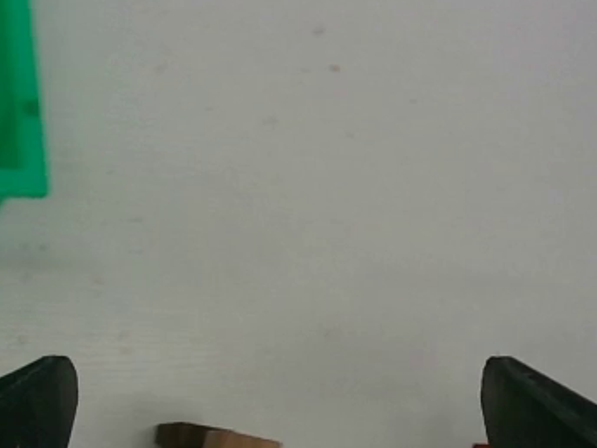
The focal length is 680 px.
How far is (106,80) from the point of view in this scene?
0.377 m

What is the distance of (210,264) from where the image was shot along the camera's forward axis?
37.5 cm

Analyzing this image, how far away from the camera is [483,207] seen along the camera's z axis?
0.530 metres

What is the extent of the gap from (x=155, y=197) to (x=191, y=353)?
0.087 metres

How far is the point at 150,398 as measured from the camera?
0.331 m

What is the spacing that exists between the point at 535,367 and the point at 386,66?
0.255 meters

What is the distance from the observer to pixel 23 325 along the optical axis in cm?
31.1

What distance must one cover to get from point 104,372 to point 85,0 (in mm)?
205

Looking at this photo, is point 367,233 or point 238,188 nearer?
point 238,188

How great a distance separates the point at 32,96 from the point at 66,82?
9.2cm

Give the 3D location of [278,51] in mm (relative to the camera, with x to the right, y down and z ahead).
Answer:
(-13, -112, 455)

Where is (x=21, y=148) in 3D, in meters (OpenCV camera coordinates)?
(-0.108, -0.029, 0.268)

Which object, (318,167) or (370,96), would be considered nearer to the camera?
(318,167)

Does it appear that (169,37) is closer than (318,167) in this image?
Yes

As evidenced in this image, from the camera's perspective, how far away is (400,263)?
0.462 meters

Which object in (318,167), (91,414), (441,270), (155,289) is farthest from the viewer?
(441,270)

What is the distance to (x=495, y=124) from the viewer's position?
0.565 metres

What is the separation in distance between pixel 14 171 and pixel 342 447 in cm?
23.3

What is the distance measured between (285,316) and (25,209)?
151mm

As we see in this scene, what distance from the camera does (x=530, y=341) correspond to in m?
0.517

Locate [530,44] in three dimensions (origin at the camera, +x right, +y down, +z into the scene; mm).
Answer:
(210, -161, 624)

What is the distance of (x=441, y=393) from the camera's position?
440 mm

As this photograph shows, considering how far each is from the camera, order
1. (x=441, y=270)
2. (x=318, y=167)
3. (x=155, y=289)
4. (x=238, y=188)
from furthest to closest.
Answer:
(x=441, y=270) > (x=318, y=167) > (x=238, y=188) > (x=155, y=289)
